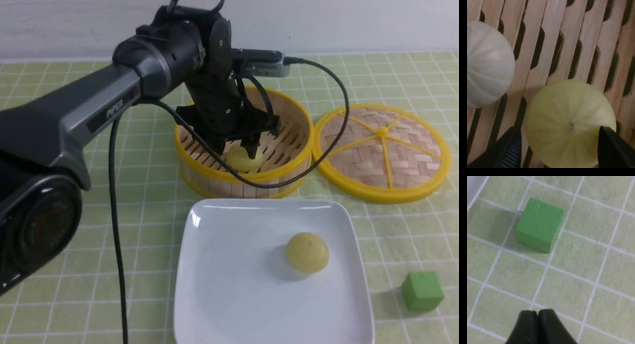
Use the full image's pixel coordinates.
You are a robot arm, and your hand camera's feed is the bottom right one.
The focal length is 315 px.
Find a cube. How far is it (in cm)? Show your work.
Location: (540, 224)
Opposite edges: (530, 247), (547, 203)
Size in the image = √((547 − 530)² + (247 − 203)²) = 47 px
Real size ≈ 4.4 cm
Distance from the camera = focal length × real size ÷ size in the image = 315 × 4.4 ÷ 47 = 29.5 cm
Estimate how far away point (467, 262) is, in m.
0.302
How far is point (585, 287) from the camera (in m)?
0.294
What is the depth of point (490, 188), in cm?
32.5
